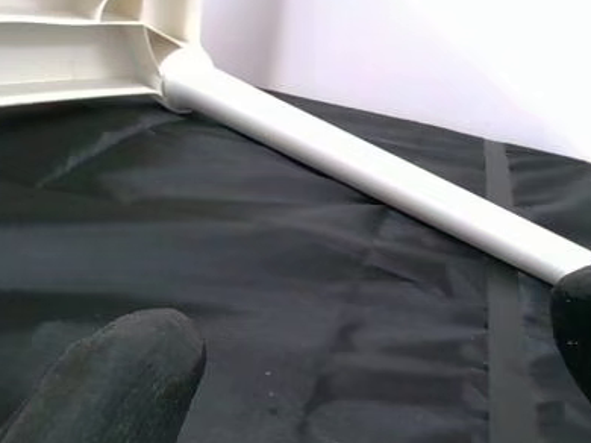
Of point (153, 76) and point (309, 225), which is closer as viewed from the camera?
point (309, 225)

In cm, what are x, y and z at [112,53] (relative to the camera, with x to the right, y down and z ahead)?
(-10.6, -9.7, 37.1)

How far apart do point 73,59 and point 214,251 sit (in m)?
0.14

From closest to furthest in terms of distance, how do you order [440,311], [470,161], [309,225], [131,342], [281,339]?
1. [131,342]
2. [281,339]
3. [440,311]
4. [309,225]
5. [470,161]

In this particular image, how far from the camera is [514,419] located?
0.720 feet

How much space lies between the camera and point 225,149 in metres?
0.39

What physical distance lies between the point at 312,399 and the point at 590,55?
45.4 cm

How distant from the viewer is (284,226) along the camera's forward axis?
32.3 centimetres

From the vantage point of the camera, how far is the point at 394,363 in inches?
9.47

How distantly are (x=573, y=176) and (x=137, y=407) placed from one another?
489mm

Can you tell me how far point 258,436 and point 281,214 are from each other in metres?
0.16

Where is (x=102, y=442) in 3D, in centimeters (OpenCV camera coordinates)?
(-2.1, 2.4, 6.6)

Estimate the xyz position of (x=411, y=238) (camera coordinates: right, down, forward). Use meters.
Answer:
(0.065, 0.010, 0.340)

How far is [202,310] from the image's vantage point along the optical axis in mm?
248

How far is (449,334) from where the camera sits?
0.27m

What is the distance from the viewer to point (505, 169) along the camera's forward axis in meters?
0.48

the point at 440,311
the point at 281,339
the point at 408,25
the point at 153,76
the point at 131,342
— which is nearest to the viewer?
the point at 131,342

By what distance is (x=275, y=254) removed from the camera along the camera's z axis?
29.9 centimetres

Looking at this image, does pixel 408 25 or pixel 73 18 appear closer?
pixel 73 18

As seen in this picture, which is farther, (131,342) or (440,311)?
(440,311)

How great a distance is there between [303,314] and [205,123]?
0.20 m

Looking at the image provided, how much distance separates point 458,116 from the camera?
0.57 metres
